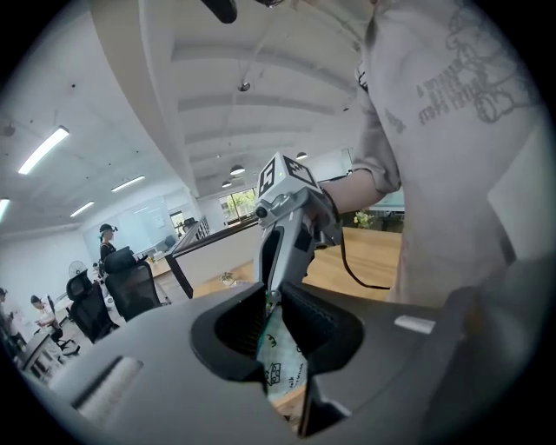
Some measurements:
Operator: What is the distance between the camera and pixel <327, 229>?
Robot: around 179 mm
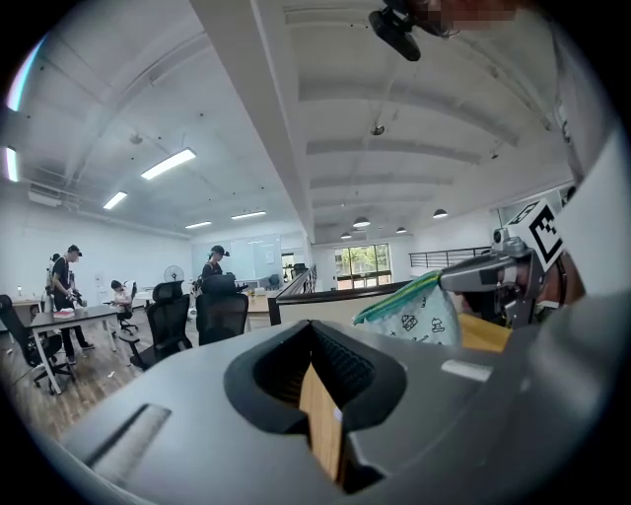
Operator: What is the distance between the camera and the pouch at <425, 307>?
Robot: around 170 mm
